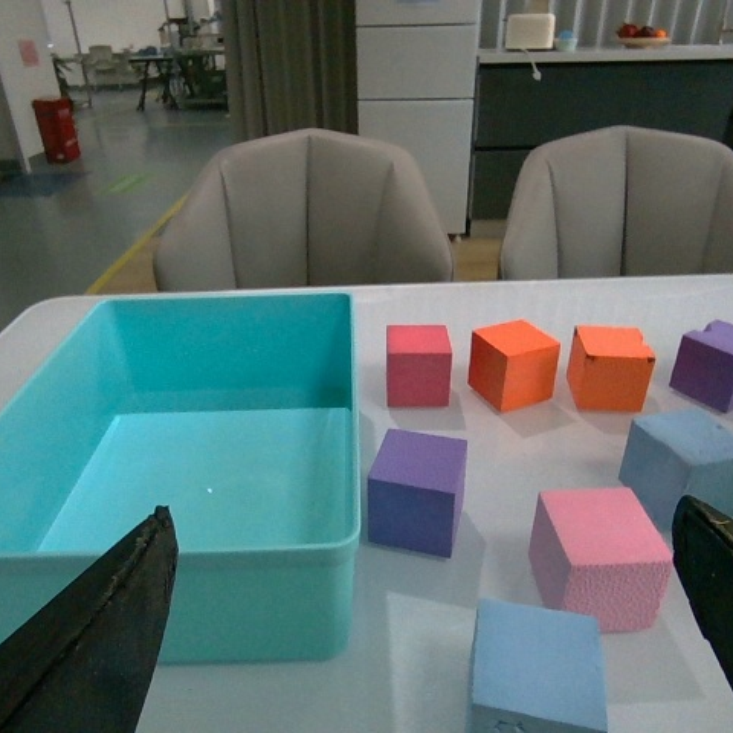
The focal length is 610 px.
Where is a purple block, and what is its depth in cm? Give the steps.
Location: (416, 481)
Edge pixels: (406, 549), (423, 434)
Apparent size = √((423 - 406)² + (549 - 434)²) = 116 px
True size ≈ 8.0 cm
Distance from the camera = focal length × true size / apparent size = 610 × 8.0 / 116 = 42.1 cm
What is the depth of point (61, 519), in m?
0.458
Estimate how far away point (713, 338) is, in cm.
56.4
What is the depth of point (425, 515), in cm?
40.1
